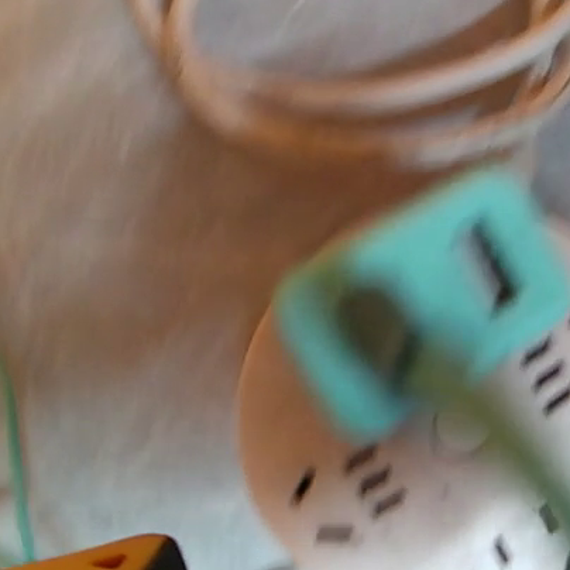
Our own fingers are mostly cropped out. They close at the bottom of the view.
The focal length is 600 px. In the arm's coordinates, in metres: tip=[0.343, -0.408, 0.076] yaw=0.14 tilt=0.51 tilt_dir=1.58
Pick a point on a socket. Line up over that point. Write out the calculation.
Socket: at (414, 521)
Going straight down, the gripper lands at: (363, 488)
Error right in the picture ~ 0.011 m
Error up in the picture ~ -0.009 m
Picture right, in the arm's axes = (cos(yaw), sin(yaw)) = (cos(0.14), sin(0.14)) = (0.990, 0.140)
Picture up, in the arm's axes = (-sin(yaw), cos(yaw)) = (-0.140, 0.990)
Move = error right * picture right + error up * picture up = 0.011 * (0.990, 0.140) + (-0.009) * (-0.140, 0.990) = (0.012, -0.007) m
Goal = tip + move = (0.343, -0.408) + (0.012, -0.007) = (0.355, -0.415) m
Distance to move = sqrt(0.012**2 + (-0.007)**2) = 0.014 m
Lined up already (within 0.02 m)? 0.014 < 0.02, so yes
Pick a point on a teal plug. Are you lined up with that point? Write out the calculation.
Teal plug: at (469, 261)
Going straight down, the gripper lands at: (363, 488)
Error right in the picture ~ 0.010 m
Error up in the picture ~ 0.048 m
Picture right, in the arm's axes = (cos(yaw), sin(yaw)) = (cos(0.14), sin(0.14)) = (0.990, 0.140)
Picture up, in the arm's axes = (-sin(yaw), cos(yaw)) = (-0.140, 0.990)
Move = error right * picture right + error up * picture up = 0.010 * (0.990, 0.140) + 0.048 * (-0.140, 0.990) = (0.003, 0.049) m
Goal = tip + move = (0.343, -0.408) + (0.003, 0.049) = (0.346, -0.359) m
Distance to move = sqrt(0.003**2 + 0.049**2) = 0.049 m
Lined up (within 0.02 m)? 0.049 >= 0.02, so no
